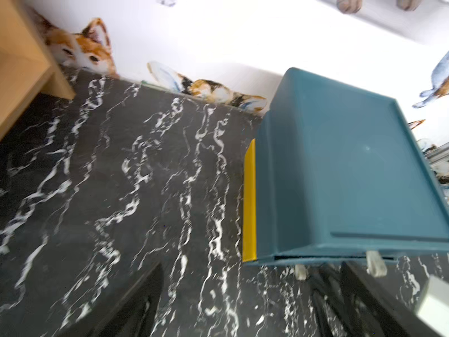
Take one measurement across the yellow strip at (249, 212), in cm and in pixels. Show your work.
True span ~ 20.2 cm
Edge pixels: (249, 145), (249, 261)
Span in the image = 261 - 145 = 116 px
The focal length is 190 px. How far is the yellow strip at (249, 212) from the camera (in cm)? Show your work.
Distance = focal length * true span / span in the image = 190 * 20.2 / 116 = 33.1 cm
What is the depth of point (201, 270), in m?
0.308
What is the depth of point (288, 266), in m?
0.350
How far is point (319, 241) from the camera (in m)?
0.149
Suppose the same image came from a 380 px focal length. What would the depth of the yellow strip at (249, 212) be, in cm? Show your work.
Distance = focal length * true span / span in the image = 380 * 20.2 / 116 = 66.2 cm
